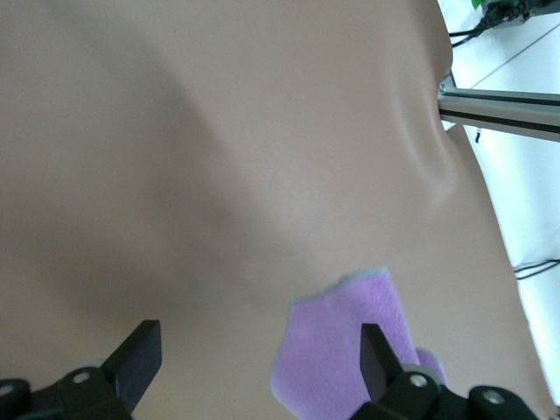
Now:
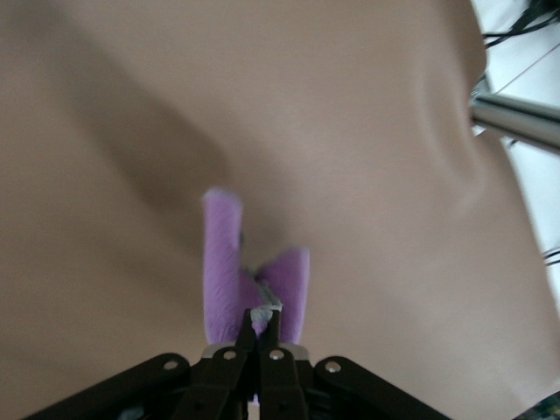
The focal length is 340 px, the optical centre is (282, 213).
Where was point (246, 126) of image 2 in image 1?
[226, 88]
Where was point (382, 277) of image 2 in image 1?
[355, 272]
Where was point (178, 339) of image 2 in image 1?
[134, 322]
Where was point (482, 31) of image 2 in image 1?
[448, 30]
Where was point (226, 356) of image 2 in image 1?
on the gripper
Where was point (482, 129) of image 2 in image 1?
[451, 125]
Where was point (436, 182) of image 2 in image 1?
[408, 173]
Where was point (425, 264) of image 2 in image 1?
[398, 263]
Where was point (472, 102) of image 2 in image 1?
[440, 96]
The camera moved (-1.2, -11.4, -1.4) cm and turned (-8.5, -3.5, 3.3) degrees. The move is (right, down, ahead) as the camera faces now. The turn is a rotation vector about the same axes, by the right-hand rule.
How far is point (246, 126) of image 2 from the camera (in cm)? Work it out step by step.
In image 1: (226, 88)
Lens distortion: small
Without the rotation = (226, 88) rotated by (8.5, 3.5, -3.3) degrees = (235, 32)
Disparity in y = 32 - 126 = -94 px
Pixels from centre = 32 - 213 = -181 px
Depth = (focal length × move down - pixels from centre × move ahead) / disparity = (340 × (-11.4) - (-181) × (-1.4)) / (-94) = (-3876 - 253.4) / (-94) = -4129.4 / (-94) = 43.9 cm
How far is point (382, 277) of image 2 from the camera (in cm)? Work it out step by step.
In image 1: (355, 272)
Lens distortion: small
Without the rotation = (355, 272) rotated by (8.5, 3.5, -3.3) degrees = (378, 217)
Disparity in y = 217 - 277 = -60 px
Pixels from centre = 217 - 213 = 4 px
Depth = (focal length × move down - pixels from centre × move ahead) / disparity = (340 × (-11.4) - 4 × (-1.4)) / (-60) = (-3876 - (-5.6)) / (-60) = -3870.4 / (-60) = 64.5 cm
